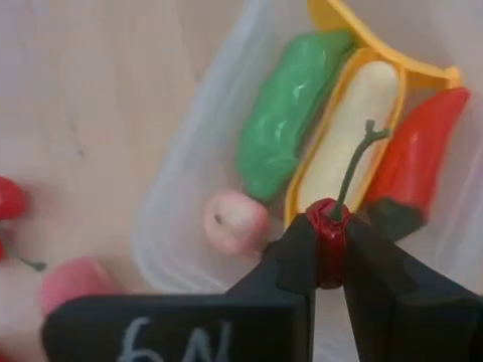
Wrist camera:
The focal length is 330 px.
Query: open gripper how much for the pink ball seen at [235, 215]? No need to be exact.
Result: 3 cm.
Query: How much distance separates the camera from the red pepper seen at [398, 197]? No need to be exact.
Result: 15 cm.
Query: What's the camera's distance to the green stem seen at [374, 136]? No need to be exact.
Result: 14 cm.
